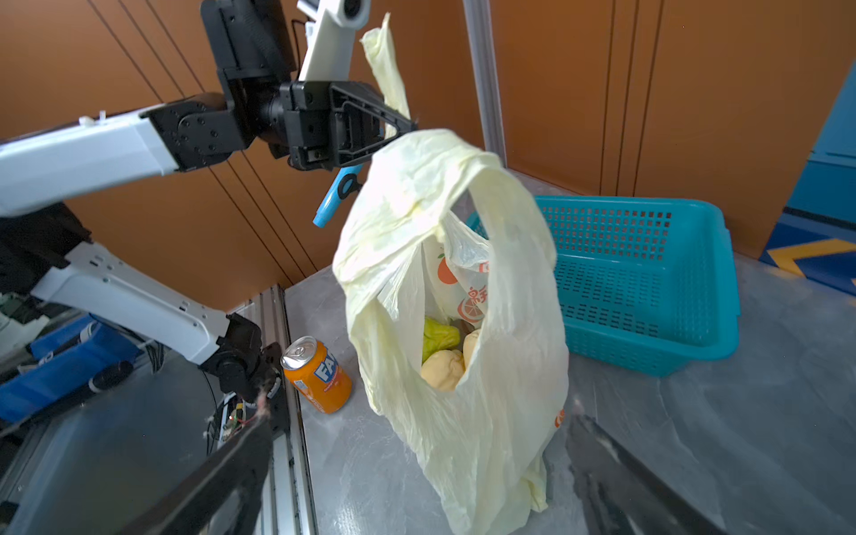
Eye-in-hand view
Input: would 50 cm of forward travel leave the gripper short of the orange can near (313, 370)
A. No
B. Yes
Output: A.
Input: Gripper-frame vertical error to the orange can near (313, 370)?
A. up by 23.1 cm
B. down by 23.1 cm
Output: B.
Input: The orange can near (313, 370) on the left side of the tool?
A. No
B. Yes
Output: B.
